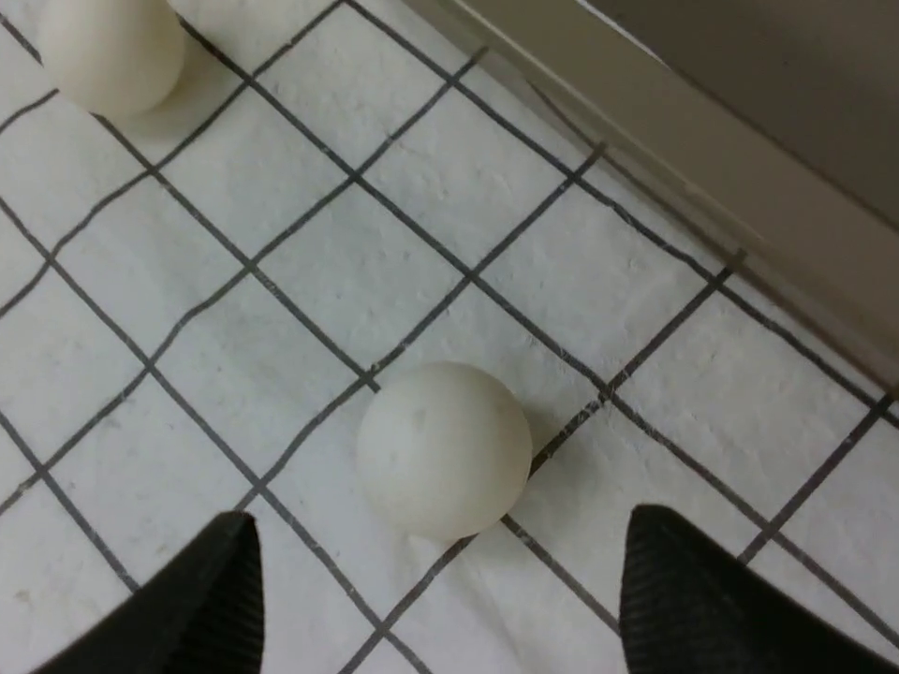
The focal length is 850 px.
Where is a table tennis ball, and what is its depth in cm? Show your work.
Position in the image: (444, 455)
Opposite edges: (365, 491), (523, 412)
Span in pixels = √((523 - 365)² + (491 - 412)²) = 177 px
Actual span ≈ 3.9 cm
Depth = focal length · actual span / span in pixels = 850 · 3.9 / 177 = 18.7 cm
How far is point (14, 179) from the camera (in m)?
0.261
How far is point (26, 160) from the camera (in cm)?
26.2
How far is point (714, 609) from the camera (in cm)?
8.7
